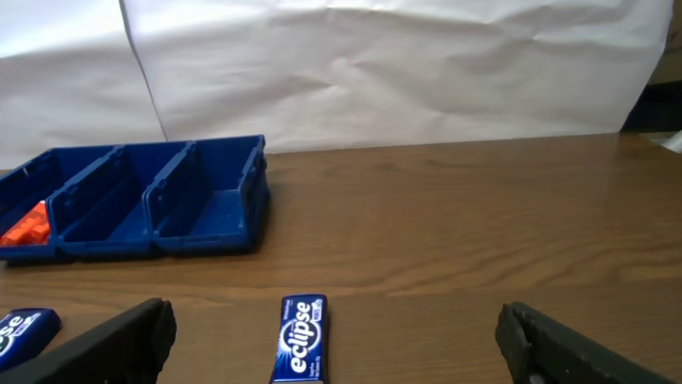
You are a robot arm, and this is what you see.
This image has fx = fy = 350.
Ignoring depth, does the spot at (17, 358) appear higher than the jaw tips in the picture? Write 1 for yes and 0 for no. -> 0.
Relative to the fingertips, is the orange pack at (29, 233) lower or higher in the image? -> Higher.
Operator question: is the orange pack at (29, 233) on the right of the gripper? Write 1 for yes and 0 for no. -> 0
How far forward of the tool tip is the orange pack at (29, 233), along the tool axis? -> About 23.5 centimeters.
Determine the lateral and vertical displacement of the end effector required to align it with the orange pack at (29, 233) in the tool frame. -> Left: 34.4 centimeters, down: 14.2 centimeters.
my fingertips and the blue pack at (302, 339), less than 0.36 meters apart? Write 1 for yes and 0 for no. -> 1
